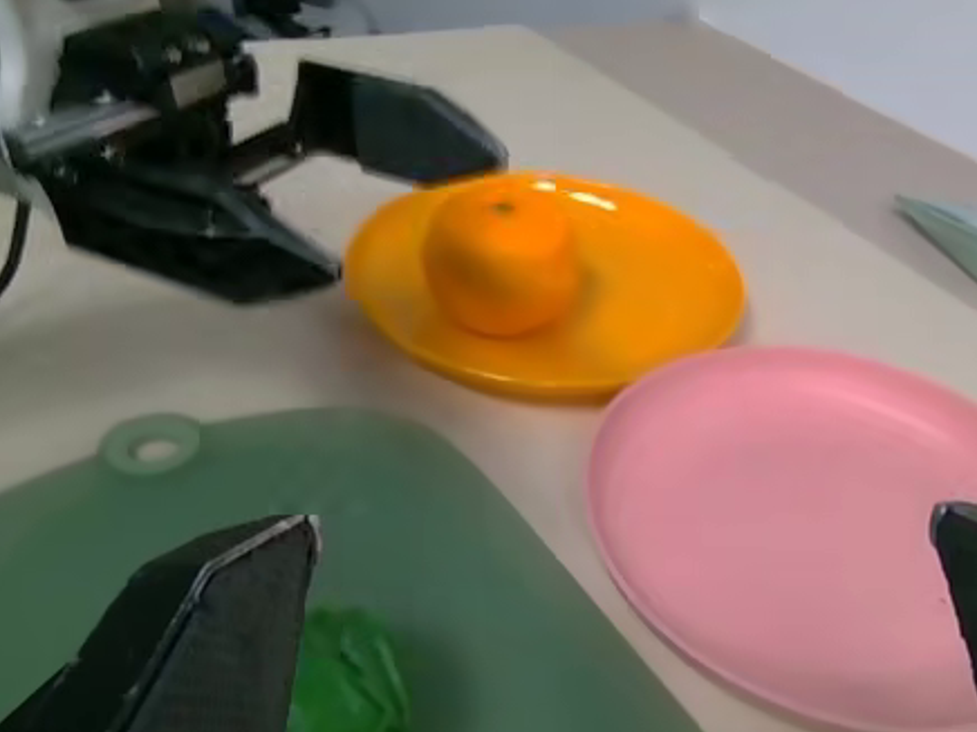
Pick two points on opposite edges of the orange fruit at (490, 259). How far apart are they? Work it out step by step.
Physical size ≈ 7.1 cm
Opposite edges: (422, 259), (579, 259)
Size in the image = 579 - 422 = 157 px
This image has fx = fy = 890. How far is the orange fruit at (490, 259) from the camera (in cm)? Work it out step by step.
Depth = focal length · physical size / size in the image = 890 · 7.1 / 157 = 40.2 cm
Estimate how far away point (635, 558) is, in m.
0.318
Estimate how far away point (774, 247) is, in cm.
52.0
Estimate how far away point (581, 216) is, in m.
0.497
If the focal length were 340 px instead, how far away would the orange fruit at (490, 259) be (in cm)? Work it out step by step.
Depth = focal length · physical size / size in the image = 340 · 7.1 / 157 = 15.4 cm
